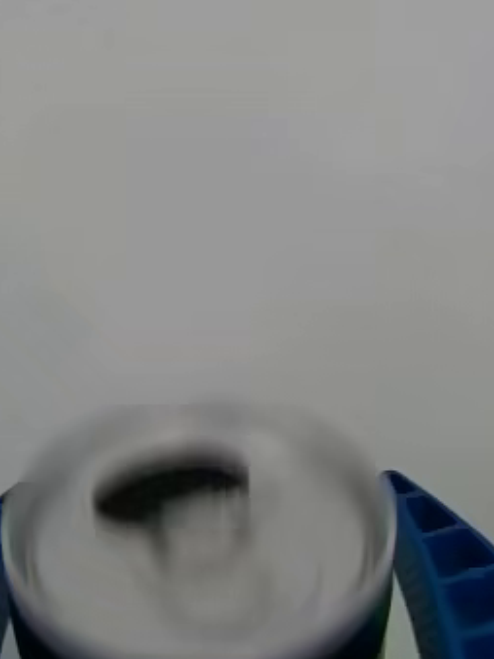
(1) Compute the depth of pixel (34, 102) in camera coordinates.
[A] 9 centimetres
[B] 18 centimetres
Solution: B
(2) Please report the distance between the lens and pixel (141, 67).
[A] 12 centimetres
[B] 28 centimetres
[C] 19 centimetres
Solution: C
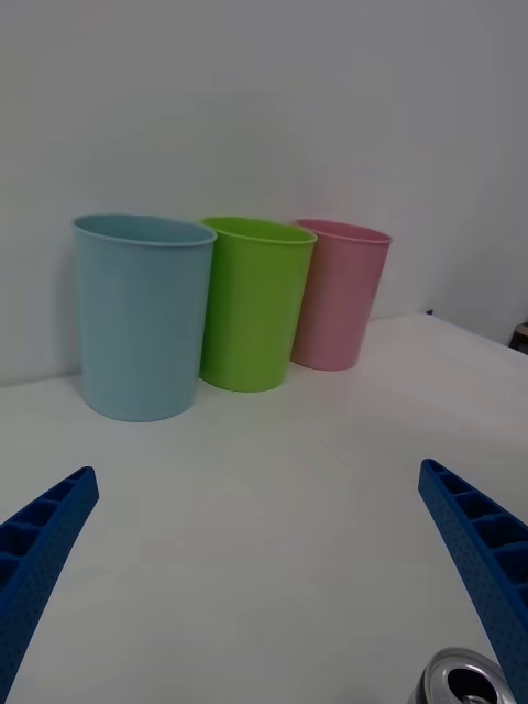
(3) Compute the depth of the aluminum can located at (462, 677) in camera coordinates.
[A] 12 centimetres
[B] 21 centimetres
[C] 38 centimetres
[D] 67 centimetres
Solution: B
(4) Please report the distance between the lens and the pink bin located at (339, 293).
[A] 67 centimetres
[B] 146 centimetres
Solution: A
